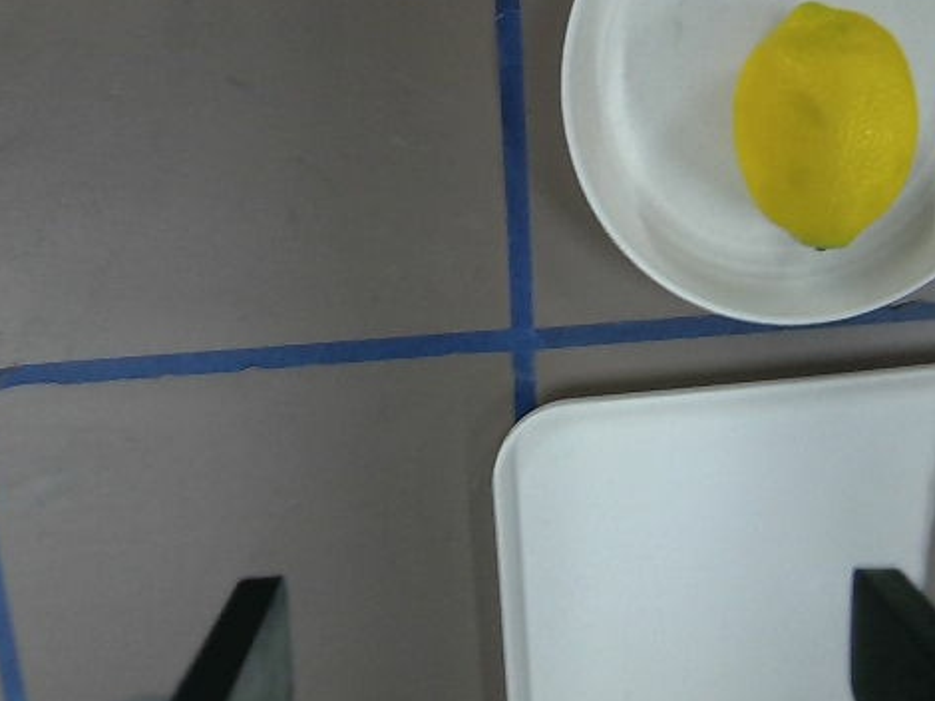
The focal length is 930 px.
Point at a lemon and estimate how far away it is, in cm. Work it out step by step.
Location: (824, 96)
Opposite edges: (753, 196), (901, 48)
Span in the image = sqrt((901 - 753)**2 + (196 - 48)**2) = 209 px
True span ~ 7.2 cm
Depth = focal length * true span / span in the image = 930 * 7.2 / 209 = 32.0 cm
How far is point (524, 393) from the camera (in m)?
0.405
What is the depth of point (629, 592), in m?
0.431
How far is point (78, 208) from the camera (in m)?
0.371
